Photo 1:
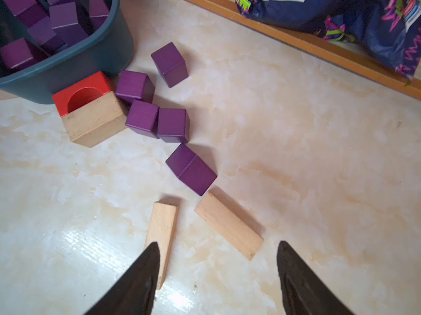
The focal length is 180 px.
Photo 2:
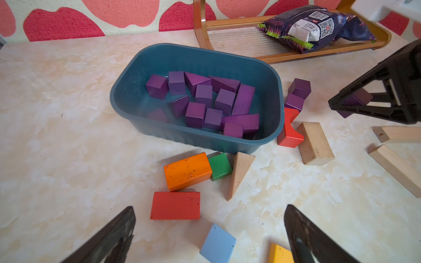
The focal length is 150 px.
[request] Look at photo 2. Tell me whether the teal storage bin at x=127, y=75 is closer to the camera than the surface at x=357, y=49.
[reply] yes
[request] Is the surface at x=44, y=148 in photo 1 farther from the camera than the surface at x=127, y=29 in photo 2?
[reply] no
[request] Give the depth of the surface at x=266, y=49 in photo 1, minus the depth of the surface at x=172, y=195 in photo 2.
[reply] 4.5 centimeters
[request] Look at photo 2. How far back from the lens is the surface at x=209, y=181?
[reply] 21.4 centimeters
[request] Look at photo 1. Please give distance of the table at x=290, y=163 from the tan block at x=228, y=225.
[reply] 10.0 centimeters
